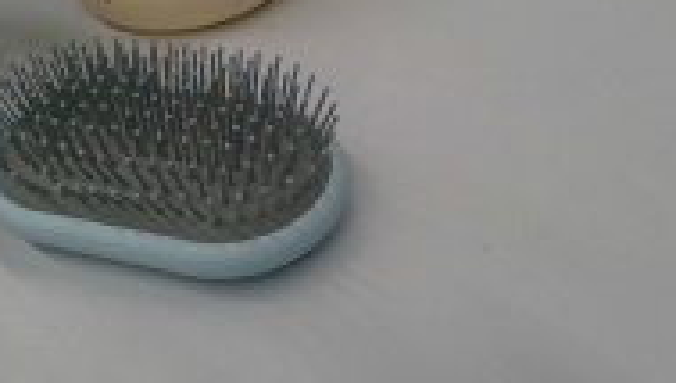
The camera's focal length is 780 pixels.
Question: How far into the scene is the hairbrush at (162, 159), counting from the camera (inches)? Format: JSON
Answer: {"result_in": 8.8}

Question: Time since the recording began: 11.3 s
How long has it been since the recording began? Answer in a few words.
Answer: 11.3 seconds

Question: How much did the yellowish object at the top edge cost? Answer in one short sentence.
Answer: I can't tell its price from the photo.

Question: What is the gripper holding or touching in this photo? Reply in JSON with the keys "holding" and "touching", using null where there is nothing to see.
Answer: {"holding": null, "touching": null}

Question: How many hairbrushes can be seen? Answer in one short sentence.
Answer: There is one hairbrush in view.

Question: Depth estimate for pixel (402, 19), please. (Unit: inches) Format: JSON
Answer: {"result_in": 12.4}

